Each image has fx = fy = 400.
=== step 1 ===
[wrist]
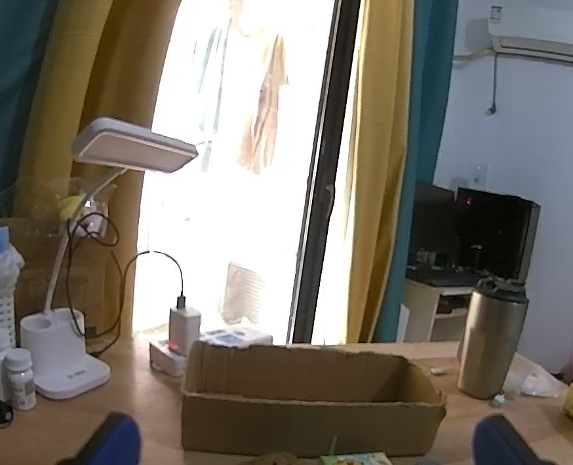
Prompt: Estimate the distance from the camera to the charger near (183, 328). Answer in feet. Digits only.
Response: 1.6

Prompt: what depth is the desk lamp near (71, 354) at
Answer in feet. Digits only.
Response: 1.4

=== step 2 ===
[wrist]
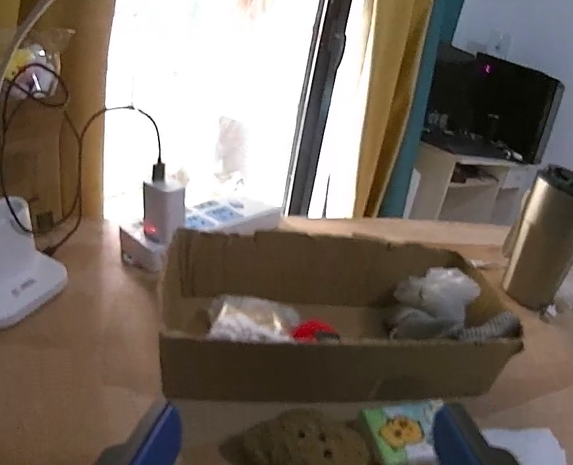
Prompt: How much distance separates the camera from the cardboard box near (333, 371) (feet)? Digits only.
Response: 0.8

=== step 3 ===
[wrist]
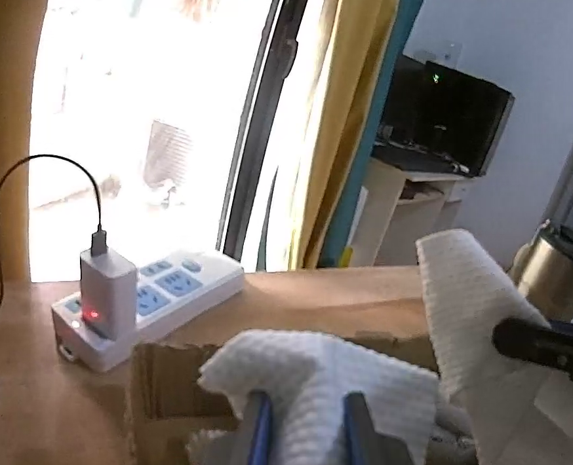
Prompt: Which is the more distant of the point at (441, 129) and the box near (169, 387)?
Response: point at (441, 129)

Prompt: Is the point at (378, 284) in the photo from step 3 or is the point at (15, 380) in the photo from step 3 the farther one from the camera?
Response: point at (378, 284) in the photo from step 3

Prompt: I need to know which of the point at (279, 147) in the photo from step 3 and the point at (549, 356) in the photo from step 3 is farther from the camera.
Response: point at (279, 147) in the photo from step 3

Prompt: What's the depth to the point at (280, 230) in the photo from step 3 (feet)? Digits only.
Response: 3.6

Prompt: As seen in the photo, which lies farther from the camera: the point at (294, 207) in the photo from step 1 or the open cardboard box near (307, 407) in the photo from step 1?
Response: point at (294, 207) in the photo from step 1

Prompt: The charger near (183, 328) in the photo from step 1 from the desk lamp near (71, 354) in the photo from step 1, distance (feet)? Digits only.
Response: 0.5

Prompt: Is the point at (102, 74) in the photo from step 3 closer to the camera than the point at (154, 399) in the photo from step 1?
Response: no

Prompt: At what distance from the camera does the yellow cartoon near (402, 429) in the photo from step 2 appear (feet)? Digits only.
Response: 0.7

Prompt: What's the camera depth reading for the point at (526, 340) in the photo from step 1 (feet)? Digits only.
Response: 6.4

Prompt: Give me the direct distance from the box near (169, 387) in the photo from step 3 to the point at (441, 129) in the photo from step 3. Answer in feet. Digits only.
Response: 6.0

